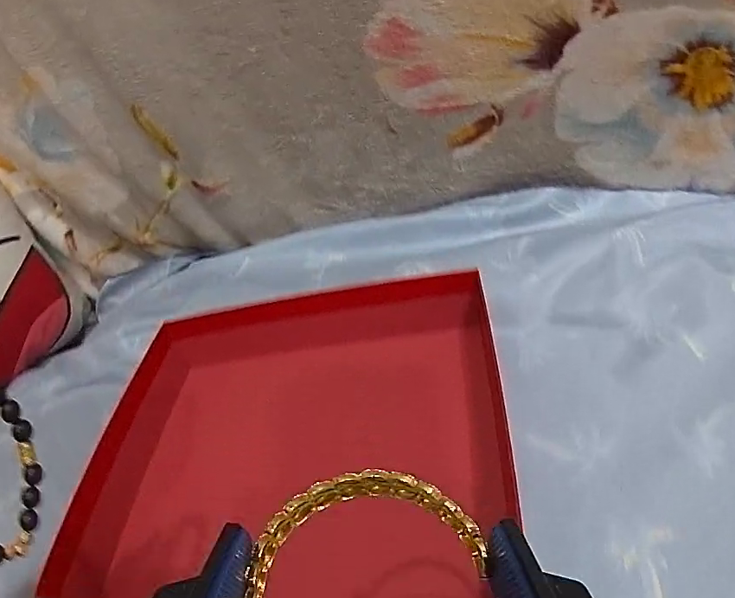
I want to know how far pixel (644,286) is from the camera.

The estimated depth of pixel (644,286) from the camera is 344 mm.

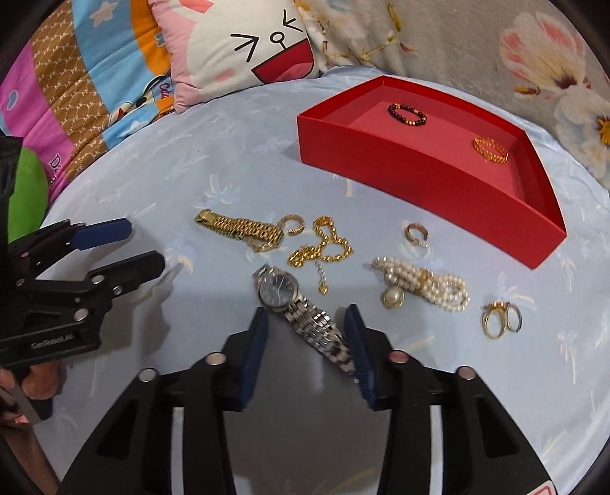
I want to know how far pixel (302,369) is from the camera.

The estimated depth of pixel (302,369) from the camera is 111 mm.

